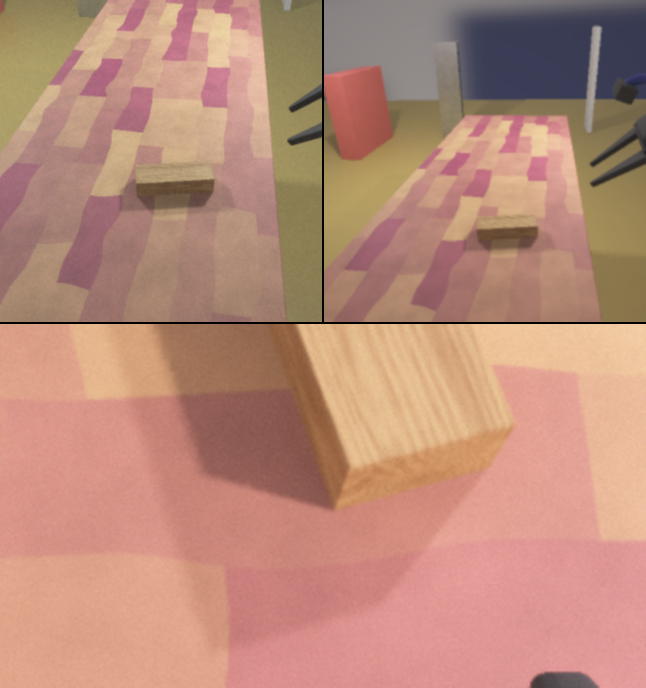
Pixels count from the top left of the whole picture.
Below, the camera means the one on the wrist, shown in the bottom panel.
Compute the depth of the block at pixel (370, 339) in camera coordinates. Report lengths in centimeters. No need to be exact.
The distance between the lens and the block at pixel (370, 339) is 33 centimeters.
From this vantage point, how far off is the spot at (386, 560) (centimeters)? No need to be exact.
The estimated depth of the spot at (386, 560) from the camera is 34 centimeters.
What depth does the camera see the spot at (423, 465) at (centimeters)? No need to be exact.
The z-distance from the camera to the spot at (423, 465) is 33 centimeters.
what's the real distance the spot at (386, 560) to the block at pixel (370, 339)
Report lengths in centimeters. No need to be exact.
The distance from the spot at (386, 560) to the block at pixel (370, 339) is 6 centimeters.
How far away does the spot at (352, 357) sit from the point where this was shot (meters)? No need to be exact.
The camera sees the spot at (352, 357) at a depth of 0.33 meters.
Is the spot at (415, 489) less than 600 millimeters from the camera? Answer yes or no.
yes
